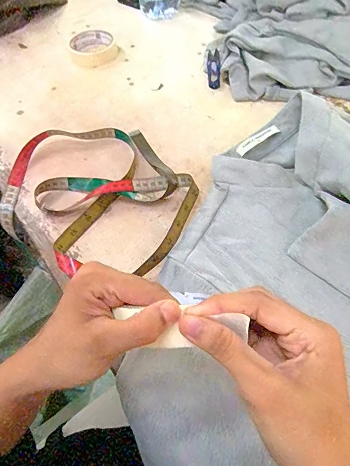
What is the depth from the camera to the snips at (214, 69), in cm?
59.0
